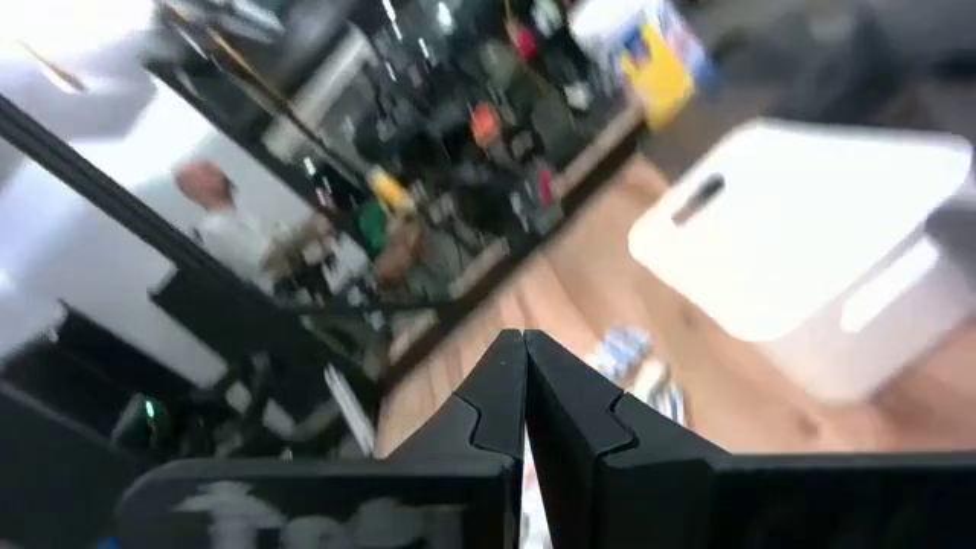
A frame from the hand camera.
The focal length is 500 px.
By how much, and which way, is the white bin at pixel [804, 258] off to the side of the gripper? Give it in inches. A rough figure will do.

Right: 9 inches.

Is the gripper going to be short of the white bin even after moving 13 inches in the direction it points?

Nope.

